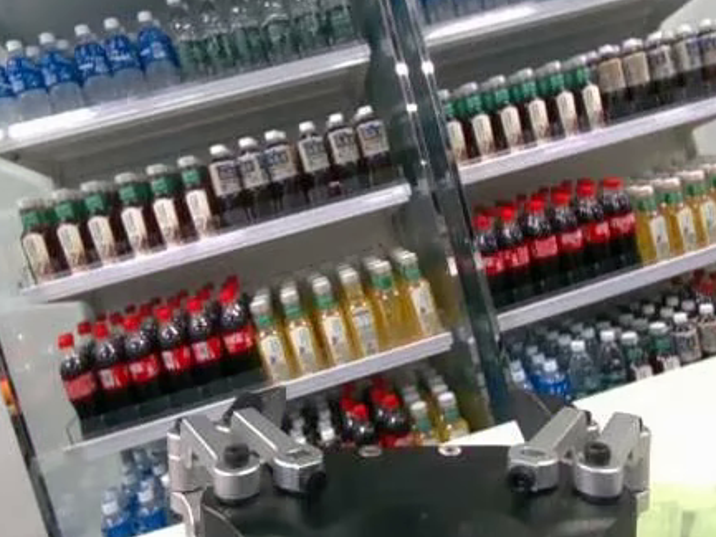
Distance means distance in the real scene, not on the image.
Please compute the straight-line distance between the point at (x=138, y=270) and the point at (x=440, y=42).
About 0.86 metres.
depth from camera for the point at (x=35, y=71)
That's 1.18 metres.
In this photo, does the point at (x=510, y=213) lie less than 2.3 metres from the point the shot was taken from? Return a boolean.
True
Looking at this photo, is the point at (x=138, y=270) farther from the camera than the point at (x=364, y=395)? Return a boolean.
False
The point at (x=440, y=42) or the point at (x=485, y=207), farther from camera?
The point at (x=485, y=207) is farther.
Tell me how far into the scene the point at (x=192, y=184) sits, measured from the camera.
I'd estimate 1.23 metres.
